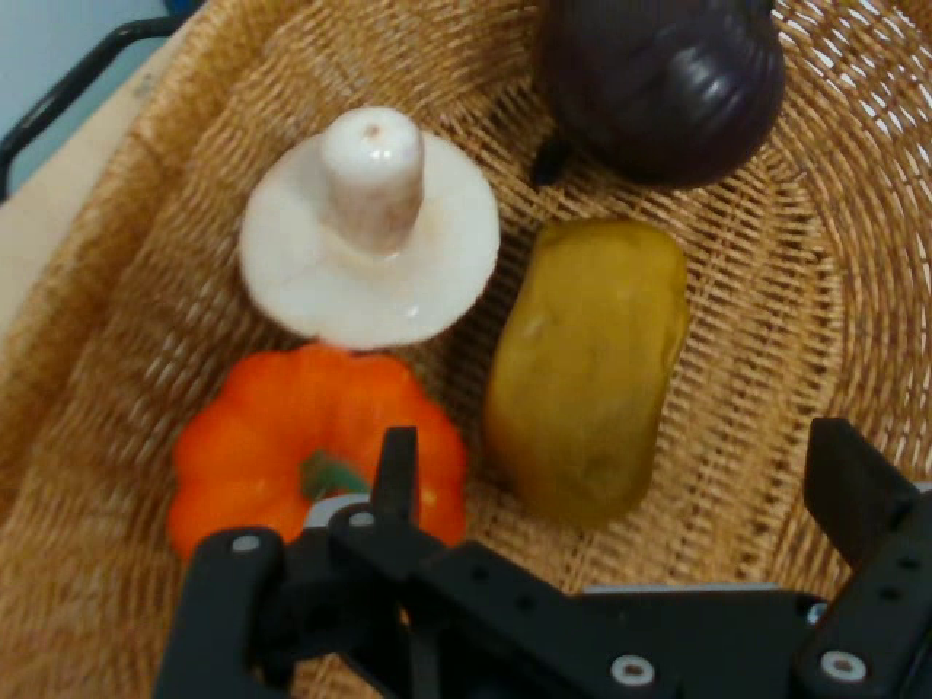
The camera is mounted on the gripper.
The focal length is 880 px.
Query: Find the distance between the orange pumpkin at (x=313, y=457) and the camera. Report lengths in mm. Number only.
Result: 228
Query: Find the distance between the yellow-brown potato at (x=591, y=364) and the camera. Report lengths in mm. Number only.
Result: 244
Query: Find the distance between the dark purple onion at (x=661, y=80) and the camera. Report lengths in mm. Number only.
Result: 243
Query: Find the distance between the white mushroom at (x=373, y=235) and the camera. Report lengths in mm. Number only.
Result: 249
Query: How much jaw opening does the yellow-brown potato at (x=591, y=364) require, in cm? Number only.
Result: 4.8
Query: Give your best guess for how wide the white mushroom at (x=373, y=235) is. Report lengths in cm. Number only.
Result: 7.8
